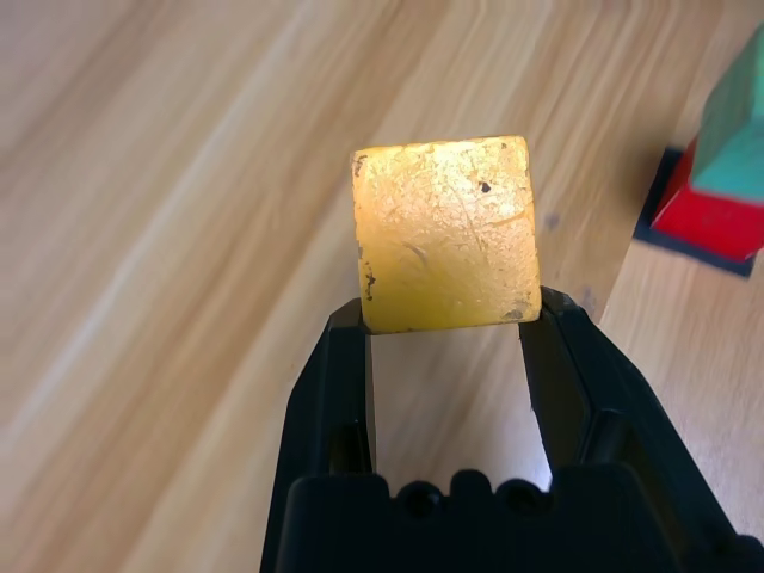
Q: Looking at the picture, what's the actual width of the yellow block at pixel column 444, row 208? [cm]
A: 3.6 cm
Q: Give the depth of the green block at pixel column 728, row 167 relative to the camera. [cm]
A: It's 15.9 cm away.
